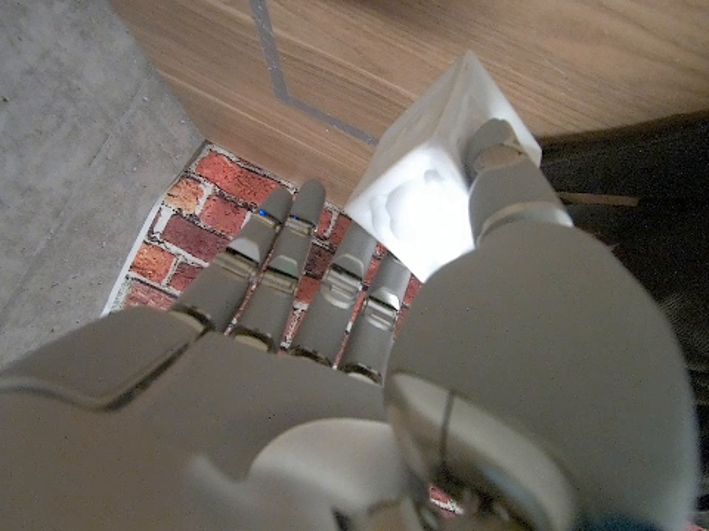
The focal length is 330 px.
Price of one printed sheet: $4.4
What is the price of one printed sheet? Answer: One printed sheet is priced at $4.4.
the spot at pixel (631, 133) vs the block @ (439, 185), which is further away Answer: spot at pixel (631, 133)
Tell me if the spot at pixel (569, 432) is farther away than the spot at pixel (89, 213). Yes or no? Answer: no
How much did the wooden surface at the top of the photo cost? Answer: The photo can't show what the wooden surface cost, so I can't tell.
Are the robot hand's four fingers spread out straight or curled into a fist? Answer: Extended, fairly straight
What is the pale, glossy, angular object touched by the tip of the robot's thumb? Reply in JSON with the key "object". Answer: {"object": "white block"}
In this picture, how far from the camera is the spot at pixel (176, 134), in cm? Number only. Answer: 57.7
Need depth of the spot at pixel (662, 134) from the camera. Give it in cm. Number only. Answer: 21.2
